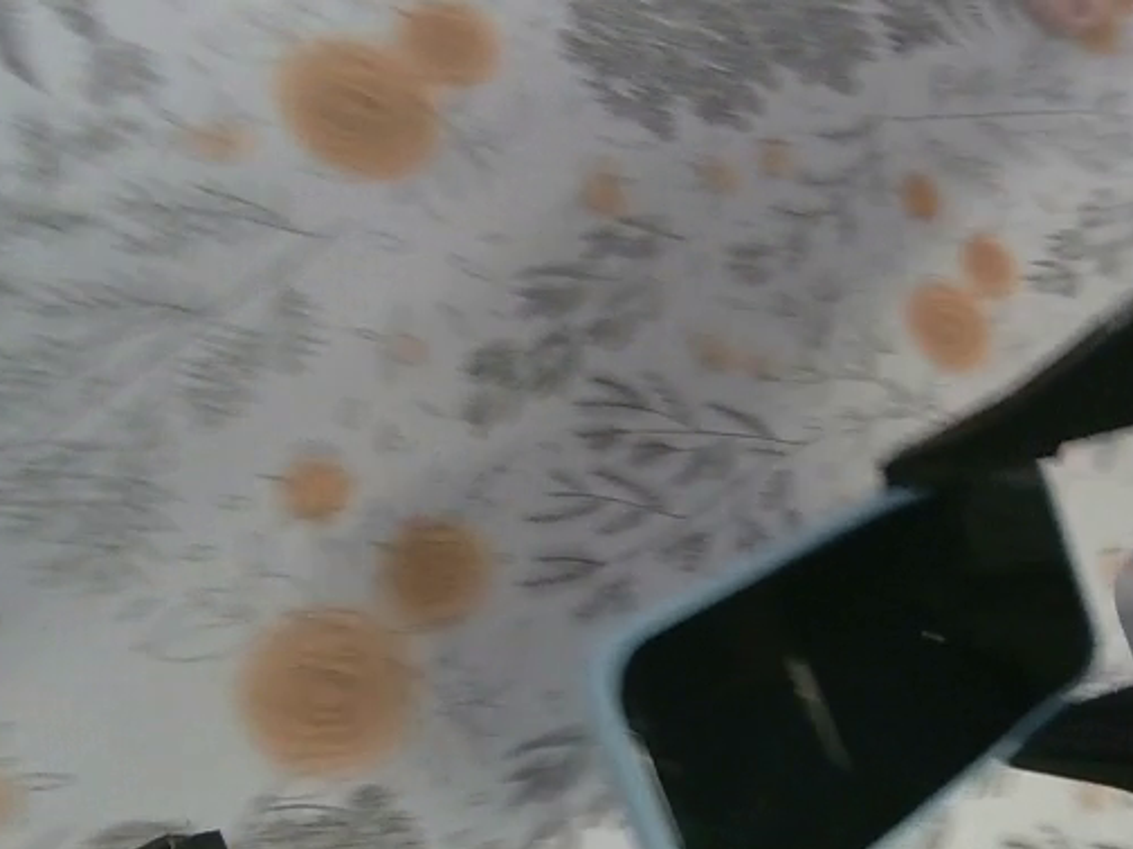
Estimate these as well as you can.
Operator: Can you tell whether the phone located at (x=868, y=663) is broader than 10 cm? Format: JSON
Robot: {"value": false}
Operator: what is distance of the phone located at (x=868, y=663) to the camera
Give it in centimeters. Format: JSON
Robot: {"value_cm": 22.9}
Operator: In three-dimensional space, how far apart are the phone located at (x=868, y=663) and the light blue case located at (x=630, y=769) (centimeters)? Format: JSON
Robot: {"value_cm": 6.7}
